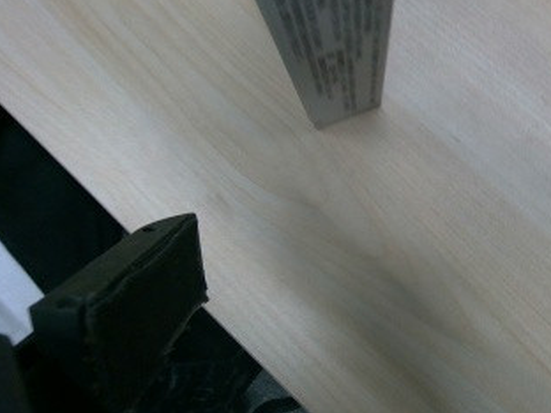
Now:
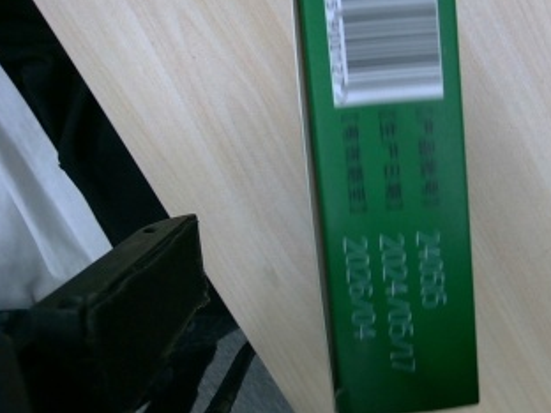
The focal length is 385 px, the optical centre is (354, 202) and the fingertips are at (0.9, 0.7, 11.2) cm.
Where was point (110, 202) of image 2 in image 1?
[20, 216]
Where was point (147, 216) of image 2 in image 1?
[76, 227]
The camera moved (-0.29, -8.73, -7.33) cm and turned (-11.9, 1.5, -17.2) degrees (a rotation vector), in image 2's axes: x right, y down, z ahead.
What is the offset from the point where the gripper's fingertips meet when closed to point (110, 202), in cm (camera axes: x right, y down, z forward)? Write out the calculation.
In image 1: (20, 216)
Lens distortion: small
Corrected for the turn = (20, 216) rotated by (11.9, -1.5, 17.2) degrees = (11, 27)
Disparity in y = 27 - 202 = -175 px
Pixels from centre = 27 - 202 = -175 px
Depth = (focal length · move down - pixels from centre · move ahead) / disparity = (385 · (-8.73) - (-175) · (-7.33)) / (-175) = (-3361.05 - 1282.75) / (-175) = -4643.8 / (-175) = 26.5 cm
Right of the camera = (x - centre x) · depth / focal length = (110 - 354) · 26.5 / 385 = -16.8 cm
Down from the camera = (y - centre y) · depth / focal length = (202 - 202) · 26.5 / 385 = 0.0 cm
From the fingertips = (right, down, depth) - fingertips = (-16.8, 0.0, 26.5) - (0.9, 0.7, 11.2) = (-17.7, -0.7, 15.3) cm
Between the fingers? no
